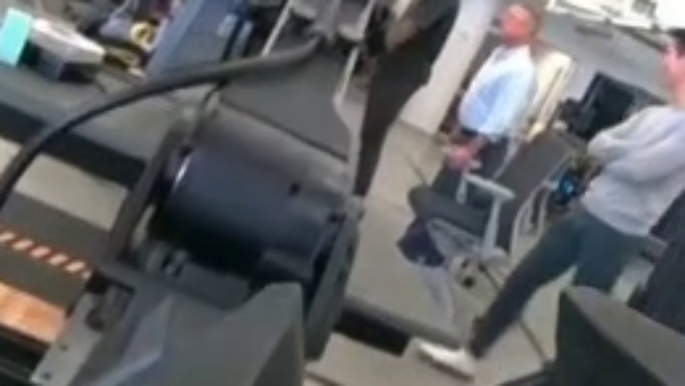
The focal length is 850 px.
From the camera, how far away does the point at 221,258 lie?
30.0 centimetres

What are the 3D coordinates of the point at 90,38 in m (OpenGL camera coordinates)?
(-0.370, 0.227, -1.249)

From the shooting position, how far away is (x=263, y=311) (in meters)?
0.097

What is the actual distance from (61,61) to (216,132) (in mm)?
835

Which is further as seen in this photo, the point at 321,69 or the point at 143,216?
the point at 321,69

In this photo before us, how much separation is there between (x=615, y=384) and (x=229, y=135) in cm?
22.6

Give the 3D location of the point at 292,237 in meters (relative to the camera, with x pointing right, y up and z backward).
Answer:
(-0.017, -0.016, -0.301)

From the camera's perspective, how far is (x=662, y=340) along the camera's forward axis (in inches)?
3.44

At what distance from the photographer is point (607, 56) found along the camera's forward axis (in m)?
4.321

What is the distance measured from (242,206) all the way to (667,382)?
0.231 m

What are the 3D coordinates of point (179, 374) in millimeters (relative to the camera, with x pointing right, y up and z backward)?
(-15, -17, -78)

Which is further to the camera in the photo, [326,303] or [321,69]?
[321,69]

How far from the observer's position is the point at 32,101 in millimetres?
946

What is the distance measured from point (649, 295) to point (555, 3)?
391.5cm

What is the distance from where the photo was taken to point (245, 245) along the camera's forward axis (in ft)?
0.985

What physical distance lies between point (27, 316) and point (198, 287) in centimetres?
55.1

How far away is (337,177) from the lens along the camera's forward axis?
308 millimetres

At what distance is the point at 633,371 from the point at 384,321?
3.378 ft

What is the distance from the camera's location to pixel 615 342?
87mm

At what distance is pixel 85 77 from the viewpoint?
43.44 inches
